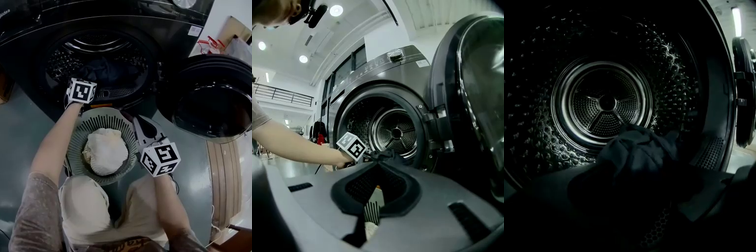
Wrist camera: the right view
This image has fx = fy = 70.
> is the spot at pixel (616, 103) closer than 23 cm to the camera
No.
> Nearer to camera: the spot at pixel (603, 67), or the spot at pixel (625, 75)?
The spot at pixel (603, 67).
> How far does the camera sit from the spot at pixel (584, 69)?
30.4 cm.
> How far does the spot at pixel (634, 96) lie from the point of view of this shot?
45.7 cm.
> Compute the depth of the spot at pixel (624, 105) in camera coordinates.
44.4 cm.
